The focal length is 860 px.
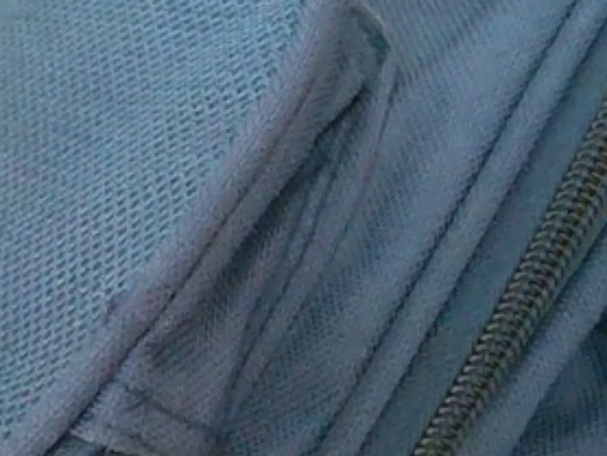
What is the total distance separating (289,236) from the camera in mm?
102

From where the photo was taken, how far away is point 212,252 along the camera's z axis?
0.097 m

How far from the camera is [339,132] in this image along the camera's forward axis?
10.7cm

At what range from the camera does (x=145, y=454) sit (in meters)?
0.092

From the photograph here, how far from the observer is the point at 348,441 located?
10.6 cm

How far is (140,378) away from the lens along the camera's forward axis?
92 millimetres

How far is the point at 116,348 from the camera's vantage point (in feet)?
0.300

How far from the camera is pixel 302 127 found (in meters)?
0.103
